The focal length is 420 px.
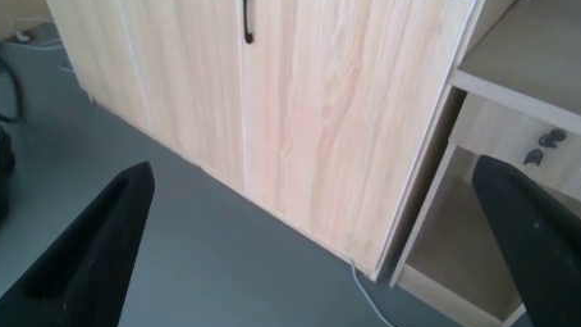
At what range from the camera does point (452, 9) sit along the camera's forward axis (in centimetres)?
59.0

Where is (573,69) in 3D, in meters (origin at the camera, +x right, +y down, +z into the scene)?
(0.408, -0.134, 0.642)

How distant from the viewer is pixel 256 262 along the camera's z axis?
1.07 m

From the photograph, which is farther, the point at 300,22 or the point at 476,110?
the point at 300,22

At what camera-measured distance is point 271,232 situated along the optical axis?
1128 millimetres

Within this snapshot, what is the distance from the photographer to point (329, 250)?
1.10 metres

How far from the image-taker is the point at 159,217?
1139 millimetres

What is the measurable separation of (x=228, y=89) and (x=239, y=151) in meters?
0.17

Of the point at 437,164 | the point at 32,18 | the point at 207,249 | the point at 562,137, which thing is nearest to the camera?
the point at 562,137

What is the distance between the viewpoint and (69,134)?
1315mm

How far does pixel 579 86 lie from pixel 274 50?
1.568 ft

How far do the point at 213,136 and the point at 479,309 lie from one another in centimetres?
73.2

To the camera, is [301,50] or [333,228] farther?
[333,228]

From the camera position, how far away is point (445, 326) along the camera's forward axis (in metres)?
0.98

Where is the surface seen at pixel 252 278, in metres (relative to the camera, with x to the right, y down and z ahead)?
(-0.095, 0.287, 1.037)

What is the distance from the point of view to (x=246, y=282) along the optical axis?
1.03 m

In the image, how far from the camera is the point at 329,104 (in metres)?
0.80

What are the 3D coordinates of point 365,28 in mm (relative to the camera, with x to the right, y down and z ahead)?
(114, -205, 675)

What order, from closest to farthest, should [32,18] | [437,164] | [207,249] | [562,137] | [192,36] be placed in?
[562,137]
[437,164]
[192,36]
[207,249]
[32,18]

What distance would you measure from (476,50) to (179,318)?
81.2 cm

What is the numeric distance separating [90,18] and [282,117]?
0.62 metres

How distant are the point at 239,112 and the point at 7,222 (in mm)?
715

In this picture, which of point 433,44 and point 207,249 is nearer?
point 433,44
